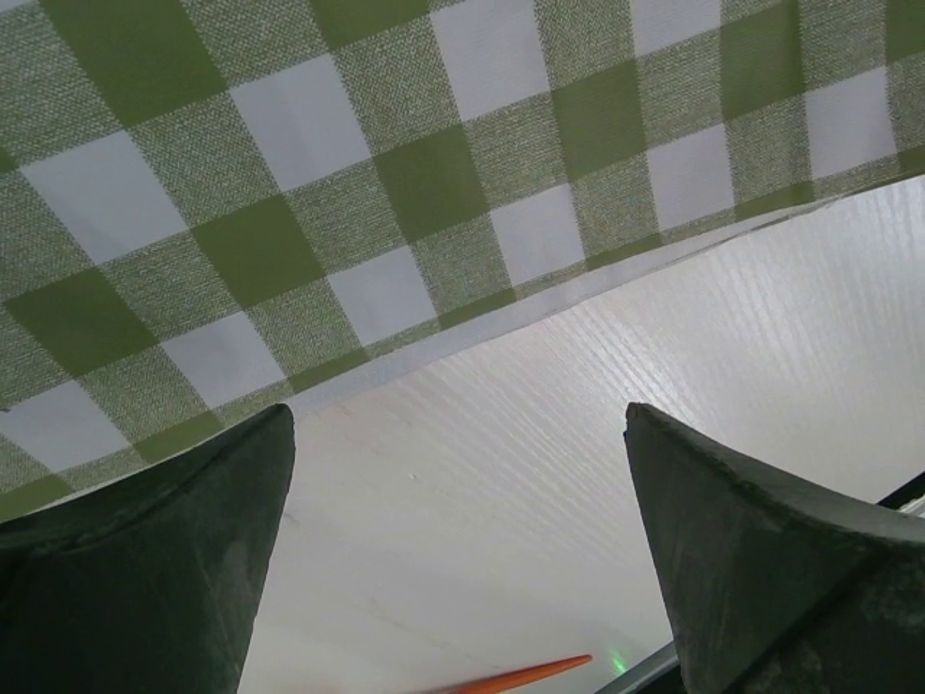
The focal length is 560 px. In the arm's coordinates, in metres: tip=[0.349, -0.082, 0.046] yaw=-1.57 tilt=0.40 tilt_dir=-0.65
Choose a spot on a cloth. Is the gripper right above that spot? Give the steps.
Cloth: at (262, 198)
Where the gripper would land: (433, 353)
Error right in the picture ~ -0.041 m
Error up in the picture ~ 0.054 m
Picture right, in the arm's axes = (cos(yaw), sin(yaw)) = (cos(-1.57), sin(-1.57)) = (0.001, -1.000)
Picture up, in the arm's axes = (-sin(yaw), cos(yaw)) = (1.000, 0.001)
Move = error right * picture right + error up * picture up = -0.041 * (0.001, -1.000) + 0.054 * (1.000, 0.001) = (0.054, 0.041) m
New position = tip + move = (0.349, -0.082) + (0.054, 0.041) = (0.403, -0.041) m
Distance to move = sqrt(0.054**2 + 0.041**2) = 0.068 m
Lined up (within 0.02 m)? 0.068 >= 0.02, so no
